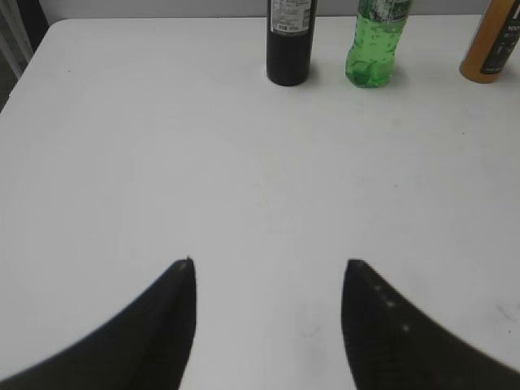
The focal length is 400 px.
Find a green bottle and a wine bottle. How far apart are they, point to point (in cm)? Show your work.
Green bottle: pixel (375, 45), depth: about 49.1 cm
Wine bottle: pixel (289, 40), depth: about 48.6 cm
Offset in the image plane: about 10.5 cm
Depth offset = 49.1 - 48.6 = 0.5 cm
Total distance = sqrt(offset in the image plane^2 + depth offset^2) = sqrt(10.5^2 + 0.5^2) = 10.5 cm
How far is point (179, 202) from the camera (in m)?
0.407
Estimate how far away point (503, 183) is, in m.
0.430
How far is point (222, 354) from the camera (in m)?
0.312
